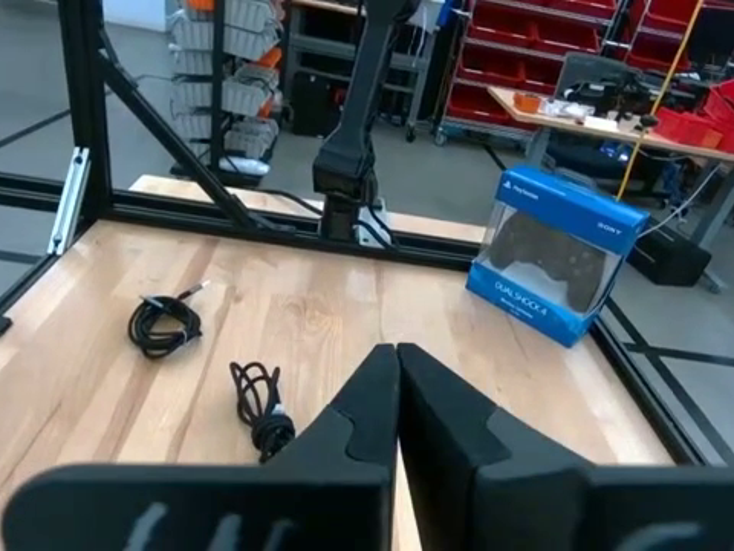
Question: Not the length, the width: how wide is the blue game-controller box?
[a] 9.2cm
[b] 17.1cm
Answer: [b]

